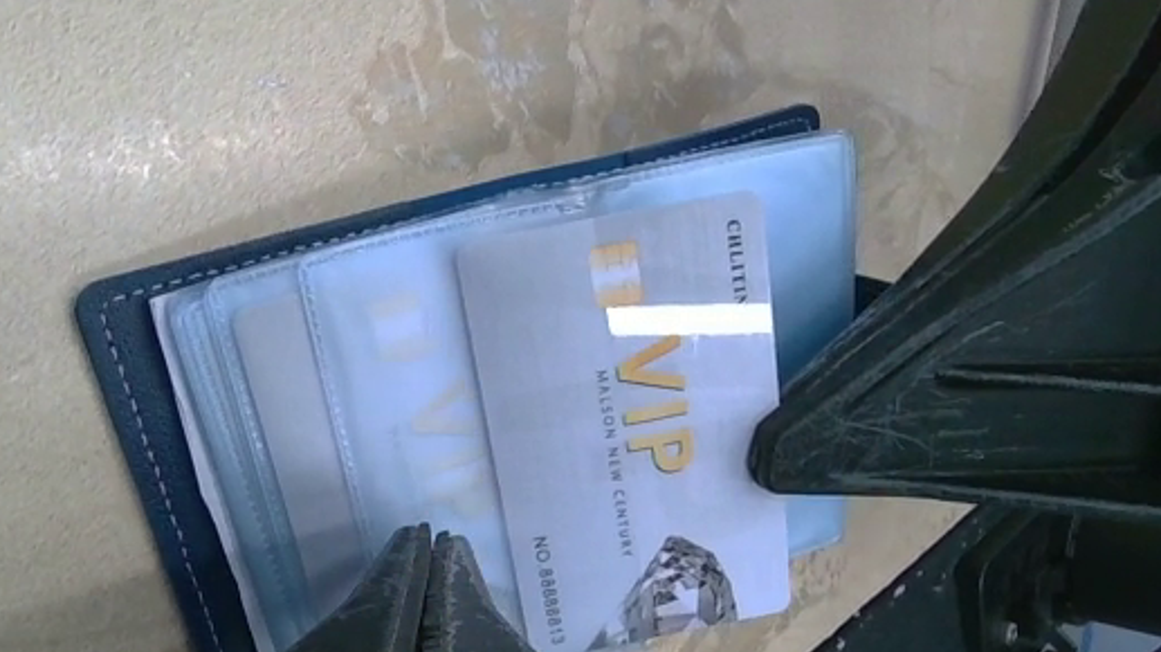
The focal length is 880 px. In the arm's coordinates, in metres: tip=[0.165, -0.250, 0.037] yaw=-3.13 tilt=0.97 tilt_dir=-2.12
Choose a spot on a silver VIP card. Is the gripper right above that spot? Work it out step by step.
Silver VIP card: pixel (623, 329)
Where the gripper would land: (352, 525)
Offset right in the image ≈ 0.033 m
Offset up in the image ≈ 0.038 m
Image right, in the arm's axes = (cos(yaw), sin(yaw)) = (cos(-3.13), sin(-3.13)) = (-1.000, -0.012)
Image up, in the arm's axes = (-sin(yaw), cos(yaw)) = (0.012, -1.000)
Move = offset right * image right + offset up * image up = 0.033 * (-1.000, -0.012) + 0.038 * (0.012, -1.000) = (-0.033, -0.038) m
Goal = tip + move = (0.165, -0.250) + (-0.033, -0.038) = (0.132, -0.288) m
Length of the move = sqrt((-0.033)^2 + (-0.038)^2) = 0.050 m
Lined up (within 0.02 m)? 0.050 >= 0.02, so no
